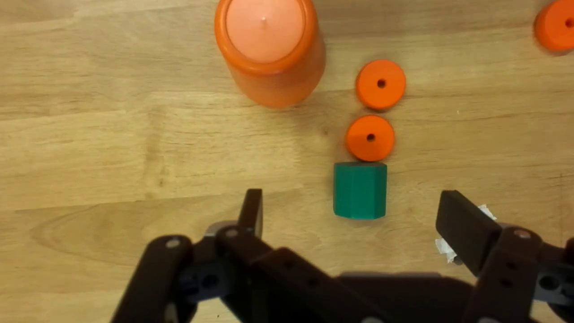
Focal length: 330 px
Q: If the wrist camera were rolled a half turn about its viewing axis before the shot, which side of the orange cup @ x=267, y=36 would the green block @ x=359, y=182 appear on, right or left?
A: left
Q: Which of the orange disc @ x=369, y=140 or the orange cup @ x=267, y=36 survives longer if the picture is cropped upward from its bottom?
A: the orange cup
